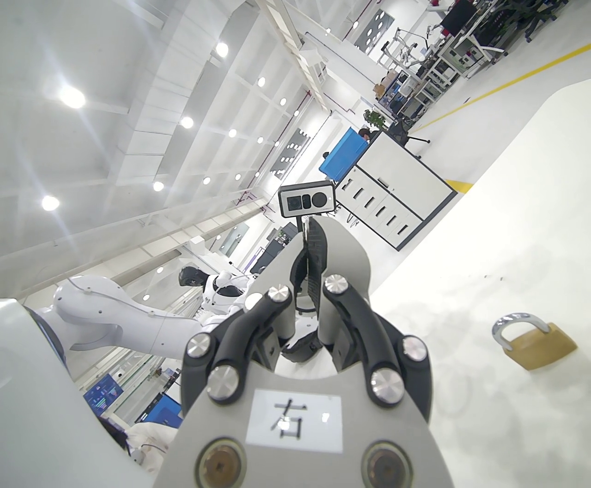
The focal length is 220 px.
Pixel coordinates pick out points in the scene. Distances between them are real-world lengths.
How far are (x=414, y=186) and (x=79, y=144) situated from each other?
402.7 centimetres

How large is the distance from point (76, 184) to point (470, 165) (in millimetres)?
4861

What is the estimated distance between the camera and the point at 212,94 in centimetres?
367.6

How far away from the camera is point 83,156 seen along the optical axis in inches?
107.18

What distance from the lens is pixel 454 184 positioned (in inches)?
84.00

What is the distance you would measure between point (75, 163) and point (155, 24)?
2.040 m

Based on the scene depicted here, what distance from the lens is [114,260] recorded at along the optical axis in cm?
416.6

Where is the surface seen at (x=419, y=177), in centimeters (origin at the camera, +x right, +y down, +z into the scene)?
(106.9, -49.9, 190.9)

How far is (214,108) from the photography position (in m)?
3.983

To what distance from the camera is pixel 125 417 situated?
3919 millimetres

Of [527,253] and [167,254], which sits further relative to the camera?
[167,254]

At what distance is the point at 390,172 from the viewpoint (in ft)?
6.401

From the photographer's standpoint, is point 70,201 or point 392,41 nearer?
point 70,201

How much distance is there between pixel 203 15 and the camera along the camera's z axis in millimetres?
2611

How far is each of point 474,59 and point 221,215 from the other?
6.926 meters

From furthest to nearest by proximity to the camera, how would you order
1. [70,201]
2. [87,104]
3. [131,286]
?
[131,286] > [70,201] > [87,104]

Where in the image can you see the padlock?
[538, 344]

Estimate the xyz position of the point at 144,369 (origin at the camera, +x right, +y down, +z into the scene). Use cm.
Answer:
(-339.7, 296.4, 447.8)
